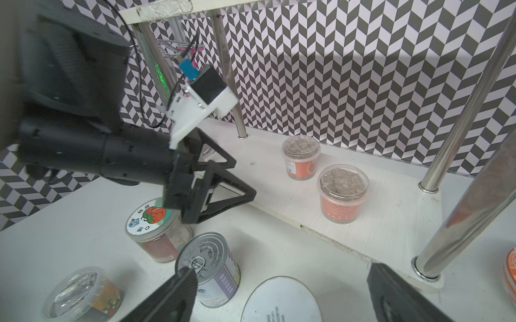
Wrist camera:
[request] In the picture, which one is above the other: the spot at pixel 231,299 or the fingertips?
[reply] The fingertips
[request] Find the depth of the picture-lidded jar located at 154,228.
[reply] 28.8 centimeters
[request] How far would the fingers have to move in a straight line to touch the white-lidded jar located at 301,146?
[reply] 30.4 centimeters
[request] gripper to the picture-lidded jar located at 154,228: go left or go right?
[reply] Left
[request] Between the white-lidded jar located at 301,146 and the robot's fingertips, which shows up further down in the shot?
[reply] The robot's fingertips
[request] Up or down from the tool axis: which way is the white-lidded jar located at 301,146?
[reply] Down
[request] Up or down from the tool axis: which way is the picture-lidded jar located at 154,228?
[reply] Down
